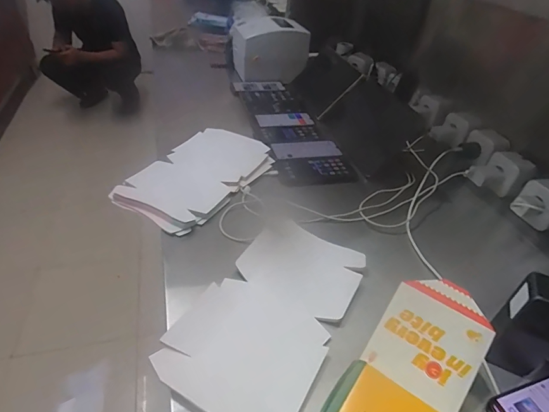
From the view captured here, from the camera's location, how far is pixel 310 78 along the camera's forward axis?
1213 millimetres

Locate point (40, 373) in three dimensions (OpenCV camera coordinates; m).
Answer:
(-0.772, 0.553, 1.196)

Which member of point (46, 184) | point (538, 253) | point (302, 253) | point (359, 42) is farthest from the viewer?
point (46, 184)

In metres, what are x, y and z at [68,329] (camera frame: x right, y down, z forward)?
(-0.764, 0.458, 1.346)

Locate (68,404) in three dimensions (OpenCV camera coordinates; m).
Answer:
(-0.319, 0.307, 0.562)

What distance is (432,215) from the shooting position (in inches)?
35.55

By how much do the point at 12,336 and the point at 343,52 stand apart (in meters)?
1.646

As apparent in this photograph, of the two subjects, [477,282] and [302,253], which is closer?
[302,253]

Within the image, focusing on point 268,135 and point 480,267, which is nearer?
point 480,267

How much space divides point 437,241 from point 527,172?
23.6 cm

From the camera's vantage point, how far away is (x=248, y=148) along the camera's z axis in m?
0.819

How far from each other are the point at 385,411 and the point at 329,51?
1.095 metres

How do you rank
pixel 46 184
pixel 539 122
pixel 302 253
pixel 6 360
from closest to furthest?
pixel 302 253, pixel 539 122, pixel 6 360, pixel 46 184

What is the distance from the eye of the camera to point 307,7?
4.448 feet

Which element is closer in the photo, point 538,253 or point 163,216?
point 163,216

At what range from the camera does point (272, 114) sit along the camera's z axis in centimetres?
99.3

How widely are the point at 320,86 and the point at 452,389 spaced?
1023 mm

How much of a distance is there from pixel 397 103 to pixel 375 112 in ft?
0.231

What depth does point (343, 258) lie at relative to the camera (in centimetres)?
58.3

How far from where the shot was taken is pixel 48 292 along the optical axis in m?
1.468

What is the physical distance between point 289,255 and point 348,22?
115.2cm

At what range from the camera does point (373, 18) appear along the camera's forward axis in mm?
1375

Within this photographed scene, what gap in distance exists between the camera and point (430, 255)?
865 mm
